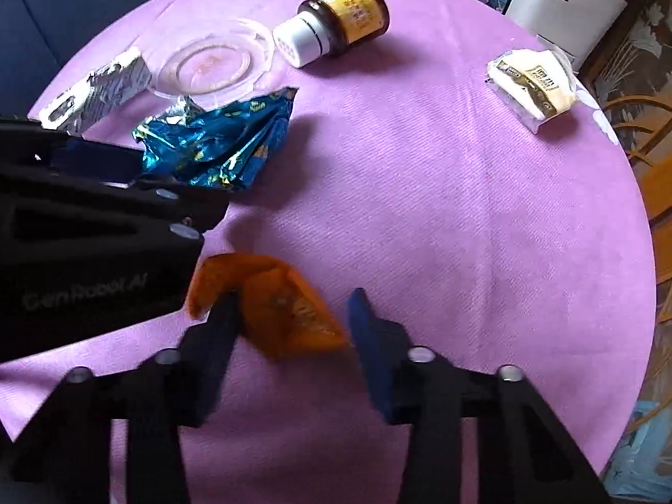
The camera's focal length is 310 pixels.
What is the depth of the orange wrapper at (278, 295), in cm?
12.0
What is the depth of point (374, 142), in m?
0.16
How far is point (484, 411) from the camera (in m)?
0.06
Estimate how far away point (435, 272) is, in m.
0.13
